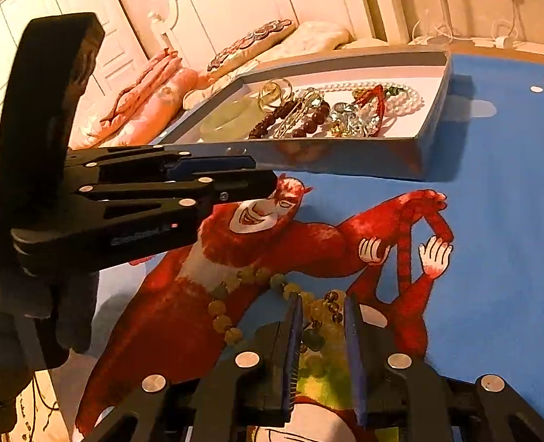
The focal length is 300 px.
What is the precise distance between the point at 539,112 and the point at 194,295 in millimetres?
298

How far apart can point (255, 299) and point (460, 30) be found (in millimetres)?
1083

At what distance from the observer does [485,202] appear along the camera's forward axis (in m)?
0.138

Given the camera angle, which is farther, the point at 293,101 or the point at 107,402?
the point at 293,101

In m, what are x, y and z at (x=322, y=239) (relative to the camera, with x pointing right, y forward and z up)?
(0.029, 0.174, -0.011)

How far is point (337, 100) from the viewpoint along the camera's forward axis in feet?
0.951

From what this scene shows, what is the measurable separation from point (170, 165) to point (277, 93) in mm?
227

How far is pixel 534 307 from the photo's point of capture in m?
0.090

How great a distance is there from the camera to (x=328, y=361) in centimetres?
12.0

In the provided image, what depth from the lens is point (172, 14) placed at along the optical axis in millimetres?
1469

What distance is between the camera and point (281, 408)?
0.063 metres

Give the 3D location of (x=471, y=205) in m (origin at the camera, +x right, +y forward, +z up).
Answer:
(0.110, 0.142, 0.009)

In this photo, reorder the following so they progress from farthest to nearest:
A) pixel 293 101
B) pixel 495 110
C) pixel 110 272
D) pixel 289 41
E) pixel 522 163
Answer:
1. pixel 289 41
2. pixel 293 101
3. pixel 110 272
4. pixel 495 110
5. pixel 522 163

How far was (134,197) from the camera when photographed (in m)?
0.131

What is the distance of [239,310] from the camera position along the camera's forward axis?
163mm

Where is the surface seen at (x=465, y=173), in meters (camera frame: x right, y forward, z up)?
(0.119, 0.159, 0.031)

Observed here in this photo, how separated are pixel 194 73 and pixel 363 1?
2.605ft

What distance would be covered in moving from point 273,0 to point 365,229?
1.305m

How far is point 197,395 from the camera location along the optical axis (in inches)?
2.53

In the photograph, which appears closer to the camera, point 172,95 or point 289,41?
point 289,41

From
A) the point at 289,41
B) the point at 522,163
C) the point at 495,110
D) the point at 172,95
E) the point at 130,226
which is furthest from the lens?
the point at 172,95

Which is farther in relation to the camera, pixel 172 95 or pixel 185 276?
pixel 172 95

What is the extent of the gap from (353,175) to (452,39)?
33.55 inches
